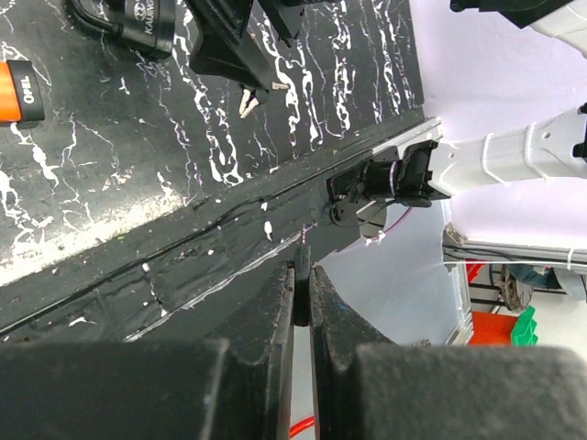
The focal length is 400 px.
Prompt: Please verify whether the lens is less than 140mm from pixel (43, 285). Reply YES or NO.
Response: NO.

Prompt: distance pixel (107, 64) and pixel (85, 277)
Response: 199mm.

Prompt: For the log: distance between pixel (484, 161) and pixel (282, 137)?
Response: 255mm.

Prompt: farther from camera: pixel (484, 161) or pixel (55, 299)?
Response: Pixel (484, 161).

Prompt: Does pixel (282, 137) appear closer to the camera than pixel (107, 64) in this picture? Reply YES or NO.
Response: NO.

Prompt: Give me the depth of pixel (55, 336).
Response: 356mm.

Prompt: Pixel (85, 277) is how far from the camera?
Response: 372mm.

